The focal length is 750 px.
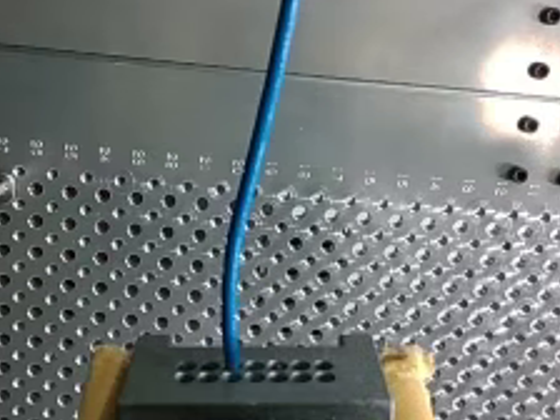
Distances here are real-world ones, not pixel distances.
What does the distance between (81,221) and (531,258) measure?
27.9 centimetres

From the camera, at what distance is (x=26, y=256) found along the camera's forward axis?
458 millimetres

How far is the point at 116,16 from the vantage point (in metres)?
0.428

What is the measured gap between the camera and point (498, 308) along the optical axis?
484 millimetres

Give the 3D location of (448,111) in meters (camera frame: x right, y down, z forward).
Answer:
(0.098, -0.057, 0.451)

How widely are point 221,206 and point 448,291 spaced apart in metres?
0.154

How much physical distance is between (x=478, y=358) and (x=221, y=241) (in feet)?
0.608

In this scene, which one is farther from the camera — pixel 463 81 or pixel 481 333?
pixel 481 333

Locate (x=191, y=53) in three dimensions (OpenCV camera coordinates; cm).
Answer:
(-5.1, -8.9, 43.5)

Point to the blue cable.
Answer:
(246, 193)

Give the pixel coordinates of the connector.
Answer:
(253, 406)

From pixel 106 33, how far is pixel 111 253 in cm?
13.0

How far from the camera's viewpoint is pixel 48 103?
43.8cm

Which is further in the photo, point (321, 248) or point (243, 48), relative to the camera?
point (321, 248)

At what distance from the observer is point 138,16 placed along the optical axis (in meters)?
0.429

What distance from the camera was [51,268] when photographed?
18.26 inches

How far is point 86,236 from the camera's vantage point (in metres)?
0.457

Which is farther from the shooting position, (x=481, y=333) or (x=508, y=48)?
(x=481, y=333)

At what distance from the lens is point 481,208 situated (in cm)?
46.9
